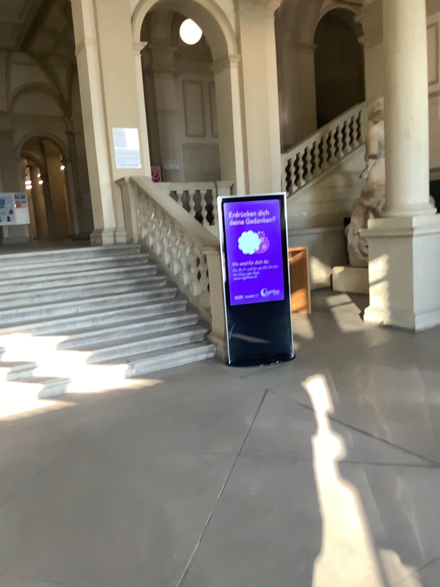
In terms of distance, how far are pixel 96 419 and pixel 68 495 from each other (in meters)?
1.14

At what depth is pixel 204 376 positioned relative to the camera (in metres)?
4.97

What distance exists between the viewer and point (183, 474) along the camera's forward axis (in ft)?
9.79

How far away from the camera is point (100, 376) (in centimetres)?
498

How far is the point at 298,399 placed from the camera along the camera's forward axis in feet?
13.5

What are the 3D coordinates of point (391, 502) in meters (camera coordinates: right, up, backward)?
(0.92, -1.14, -2.57)

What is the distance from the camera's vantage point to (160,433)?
11.8ft

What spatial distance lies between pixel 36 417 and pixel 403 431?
292 cm

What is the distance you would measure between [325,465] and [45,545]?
1.64 meters

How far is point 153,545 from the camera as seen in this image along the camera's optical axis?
7.73 feet

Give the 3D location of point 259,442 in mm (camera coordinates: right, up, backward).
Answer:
(277, -1076, -3357)

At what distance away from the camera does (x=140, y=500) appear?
108 inches

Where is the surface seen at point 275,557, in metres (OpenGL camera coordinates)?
(0.26, -1.24, -2.23)

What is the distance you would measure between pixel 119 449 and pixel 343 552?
1.73 metres

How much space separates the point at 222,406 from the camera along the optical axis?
408 cm

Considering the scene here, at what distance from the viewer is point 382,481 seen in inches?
109
